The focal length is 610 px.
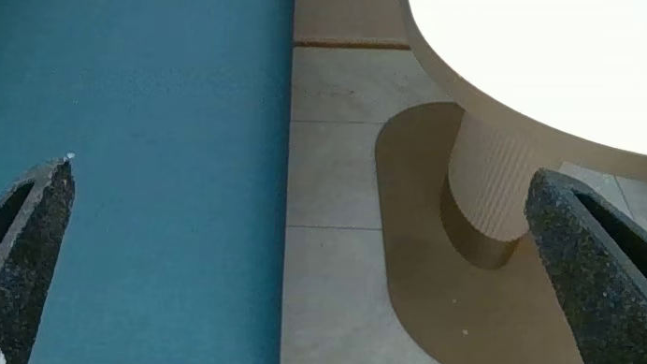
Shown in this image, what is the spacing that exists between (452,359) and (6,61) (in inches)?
33.56

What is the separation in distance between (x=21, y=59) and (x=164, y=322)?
49.4 centimetres

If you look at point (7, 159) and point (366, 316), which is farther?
point (366, 316)

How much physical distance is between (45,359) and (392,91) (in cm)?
113.6

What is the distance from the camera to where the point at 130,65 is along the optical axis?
2.737ft

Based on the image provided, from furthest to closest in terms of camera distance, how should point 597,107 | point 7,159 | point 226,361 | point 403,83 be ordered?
point 403,83 → point 7,159 → point 226,361 → point 597,107

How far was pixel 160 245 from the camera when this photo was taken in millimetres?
630

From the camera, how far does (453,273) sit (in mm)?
1164

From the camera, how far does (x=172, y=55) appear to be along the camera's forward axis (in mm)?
853

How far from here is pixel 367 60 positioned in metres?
1.594

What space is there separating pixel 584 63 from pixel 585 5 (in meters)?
0.074

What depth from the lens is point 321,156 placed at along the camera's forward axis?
135.2 centimetres

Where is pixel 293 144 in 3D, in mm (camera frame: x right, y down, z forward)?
(-74, -84, 1372)

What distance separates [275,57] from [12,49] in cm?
38.7

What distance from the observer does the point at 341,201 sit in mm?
1270

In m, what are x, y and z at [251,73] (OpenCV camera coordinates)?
(-0.103, -0.150, 0.838)

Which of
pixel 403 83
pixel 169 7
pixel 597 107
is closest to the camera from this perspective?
pixel 597 107

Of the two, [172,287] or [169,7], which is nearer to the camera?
[172,287]

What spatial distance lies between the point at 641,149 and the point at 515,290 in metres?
0.825

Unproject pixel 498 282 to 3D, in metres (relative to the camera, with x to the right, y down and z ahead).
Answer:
(0.317, 0.185, 1.159)

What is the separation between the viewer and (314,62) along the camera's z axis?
1574mm

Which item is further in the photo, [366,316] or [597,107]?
[366,316]

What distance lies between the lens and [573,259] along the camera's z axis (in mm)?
123
